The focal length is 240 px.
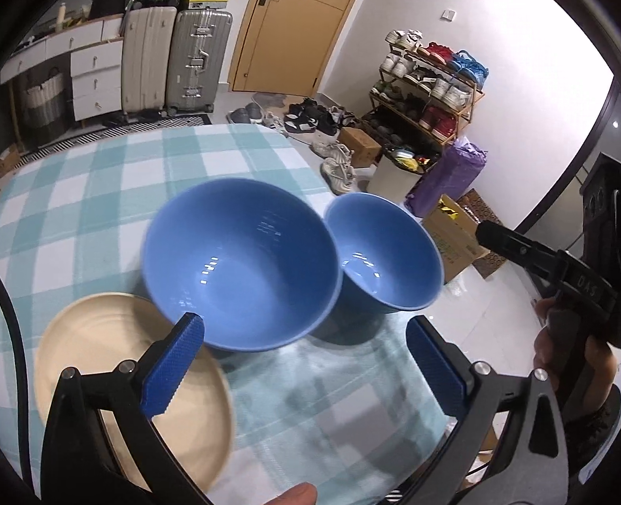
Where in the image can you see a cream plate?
(93, 336)

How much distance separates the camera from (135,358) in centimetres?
20.4

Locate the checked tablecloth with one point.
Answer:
[112, 187]

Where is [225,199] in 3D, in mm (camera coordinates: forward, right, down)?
(285, -106, -66)

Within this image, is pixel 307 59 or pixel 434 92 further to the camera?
pixel 307 59

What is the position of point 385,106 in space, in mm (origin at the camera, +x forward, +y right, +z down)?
(1857, 701, -1327)

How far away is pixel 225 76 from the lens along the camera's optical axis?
194.4 centimetres

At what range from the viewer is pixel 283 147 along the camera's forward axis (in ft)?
1.893

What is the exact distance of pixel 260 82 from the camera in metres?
2.152

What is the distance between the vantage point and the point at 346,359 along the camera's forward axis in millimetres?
311

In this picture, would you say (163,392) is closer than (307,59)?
Yes

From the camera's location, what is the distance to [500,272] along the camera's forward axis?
5.762 feet

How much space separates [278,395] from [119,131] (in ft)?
6.399

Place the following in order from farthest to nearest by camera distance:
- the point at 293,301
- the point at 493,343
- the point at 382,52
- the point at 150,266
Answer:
the point at 382,52 > the point at 493,343 > the point at 293,301 > the point at 150,266

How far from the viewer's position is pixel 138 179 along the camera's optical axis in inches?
14.10

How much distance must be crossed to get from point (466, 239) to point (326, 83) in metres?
2.546

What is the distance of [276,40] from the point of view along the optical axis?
1763 millimetres

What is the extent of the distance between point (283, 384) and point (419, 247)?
0.956ft

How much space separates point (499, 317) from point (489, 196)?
95.4 cm
